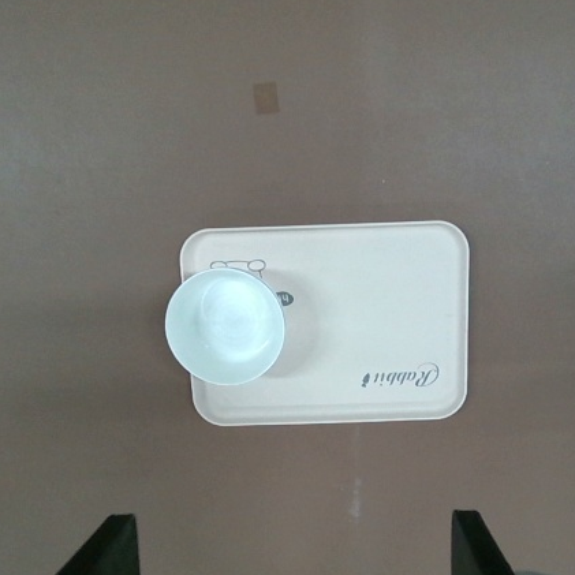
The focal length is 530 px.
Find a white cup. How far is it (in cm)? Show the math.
Pixel: (224, 316)
Opposite edges: (165, 326), (284, 326)
Size in the image = 284 − 165 = 119 px
Physical size ≈ 11.8 cm
Distance = focal length × physical size / size in the image = 530 × 11.8 / 119 = 52.6 cm
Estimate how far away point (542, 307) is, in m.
0.577
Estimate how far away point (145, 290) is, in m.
0.577
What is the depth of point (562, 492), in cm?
62.1
